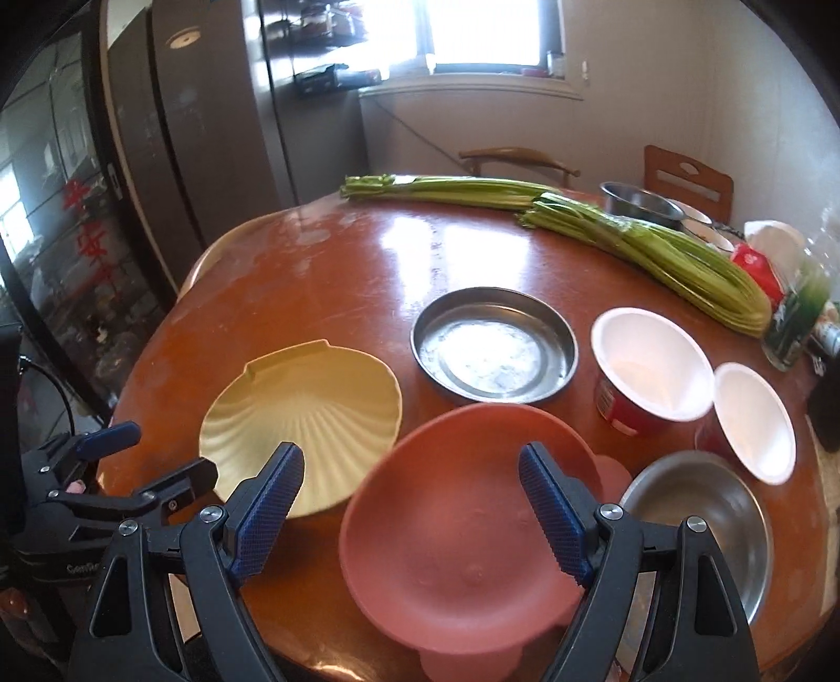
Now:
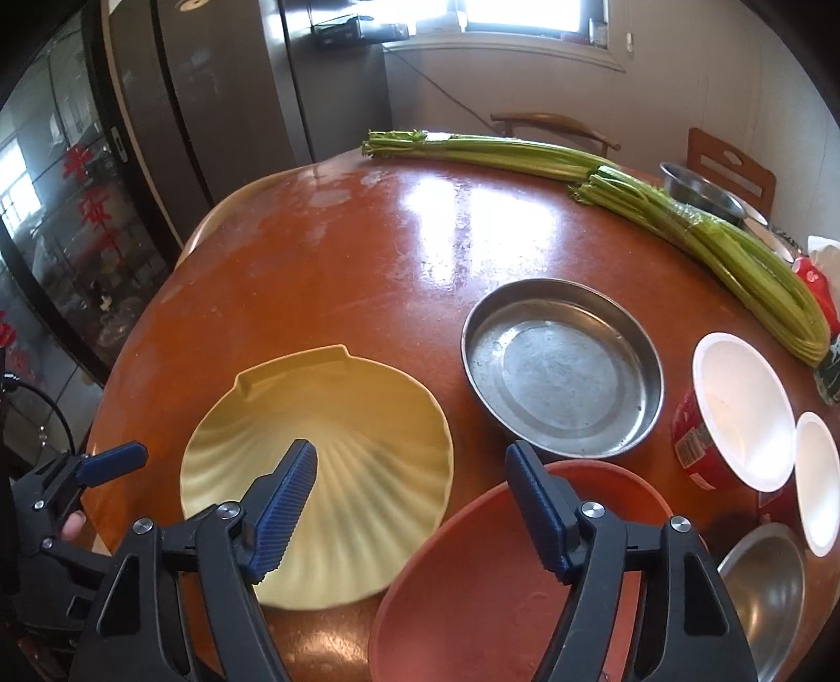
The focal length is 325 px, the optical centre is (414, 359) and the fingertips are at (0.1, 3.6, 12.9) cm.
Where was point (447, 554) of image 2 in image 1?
[398, 473]
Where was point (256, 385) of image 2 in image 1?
[259, 373]
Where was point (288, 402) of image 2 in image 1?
[283, 383]
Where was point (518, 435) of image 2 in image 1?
[457, 395]
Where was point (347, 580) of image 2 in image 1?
[324, 496]
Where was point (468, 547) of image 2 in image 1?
[414, 468]
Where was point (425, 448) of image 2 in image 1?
[383, 404]
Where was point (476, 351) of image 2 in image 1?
[424, 342]
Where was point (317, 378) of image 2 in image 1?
[305, 365]
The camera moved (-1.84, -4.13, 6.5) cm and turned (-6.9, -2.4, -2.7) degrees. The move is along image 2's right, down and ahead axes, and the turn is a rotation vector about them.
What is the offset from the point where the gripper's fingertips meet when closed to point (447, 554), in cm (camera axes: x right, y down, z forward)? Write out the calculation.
Match in image 1: (398, 473)
Lens distortion: too large to triangulate
Depth ≈ 12.1 cm
Right of the camera ≈ 1.4 cm
Down from the camera ≈ 8.4 cm
From the fingertips = (right, down, depth) - fingertips = (1.4, 8.4, 12.1) - (0.1, 3.6, 12.9) = (1.3, 4.8, -0.8) cm
If I closed now, would that point be between the fingertips? no
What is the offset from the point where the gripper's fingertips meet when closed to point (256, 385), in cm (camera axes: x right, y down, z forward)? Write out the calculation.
Match in image 1: (259, 373)
Lens distortion: small
Corrected for the turn = (259, 373) rotated by (6.9, 2.4, 2.7) degrees = (275, 327)
Shift in y = 327 - 385 = -58 px
Pixels from centre = 327 - 359 = -32 px
Depth = (focal length · move down - pixels from centre · move ahead) / shift = (325 · (-4.13) - (-32) · 6.5) / (-58) = (-1342.25 - (-208)) / (-58) = -1134.25 / (-58) = 19.6 cm
Right of the camera ≈ -10.5 cm
Down from the camera ≈ 1.8 cm
From the fingertips = (right, down, depth) - fingertips = (-10.5, 1.8, 19.6) - (0.1, 3.6, 12.9) = (-10.6, -1.8, 6.7) cm
If I closed now, would that point be between the fingertips? no
